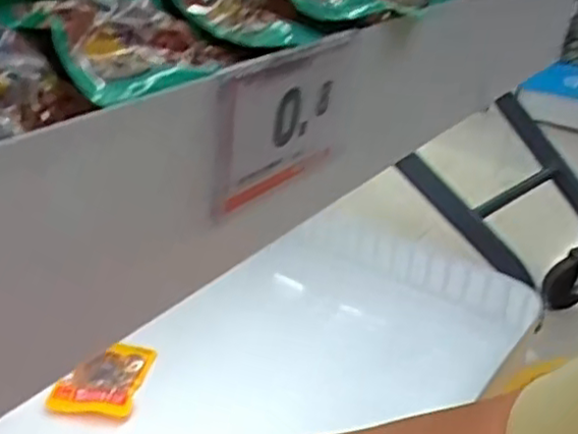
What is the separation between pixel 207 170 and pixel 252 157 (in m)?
0.02

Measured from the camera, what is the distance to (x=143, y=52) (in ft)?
0.90

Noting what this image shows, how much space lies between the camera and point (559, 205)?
1.02 m

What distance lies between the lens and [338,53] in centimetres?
31.8

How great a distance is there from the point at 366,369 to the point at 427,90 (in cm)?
54.1

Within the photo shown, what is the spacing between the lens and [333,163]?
0.35 metres

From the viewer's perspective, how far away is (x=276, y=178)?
0.997 feet

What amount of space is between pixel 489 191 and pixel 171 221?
1.36m

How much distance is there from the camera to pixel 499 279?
2.692ft

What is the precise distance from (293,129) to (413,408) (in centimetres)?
69.1

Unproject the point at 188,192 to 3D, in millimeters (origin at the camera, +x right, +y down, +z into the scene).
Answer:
(-39, -10, 269)

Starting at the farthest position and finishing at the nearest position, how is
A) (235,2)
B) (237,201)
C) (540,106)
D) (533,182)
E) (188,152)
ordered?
1. (540,106)
2. (533,182)
3. (235,2)
4. (237,201)
5. (188,152)

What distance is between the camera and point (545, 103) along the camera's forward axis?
1.51 m

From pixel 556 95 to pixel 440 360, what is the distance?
885 mm

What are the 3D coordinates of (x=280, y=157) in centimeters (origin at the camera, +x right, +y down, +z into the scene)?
(-0.4, -2.6, 30.2)

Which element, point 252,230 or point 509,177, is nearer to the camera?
point 252,230

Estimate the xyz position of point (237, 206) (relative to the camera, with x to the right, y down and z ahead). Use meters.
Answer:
(-0.022, -0.005, 0.289)

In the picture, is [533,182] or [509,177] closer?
[533,182]

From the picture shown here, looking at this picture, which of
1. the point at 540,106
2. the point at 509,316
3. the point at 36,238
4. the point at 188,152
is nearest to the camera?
the point at 36,238

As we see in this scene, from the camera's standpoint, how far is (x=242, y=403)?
0.88 m

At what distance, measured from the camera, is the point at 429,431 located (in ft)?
1.05

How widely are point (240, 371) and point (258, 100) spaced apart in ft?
2.11

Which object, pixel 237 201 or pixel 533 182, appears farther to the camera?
pixel 533 182
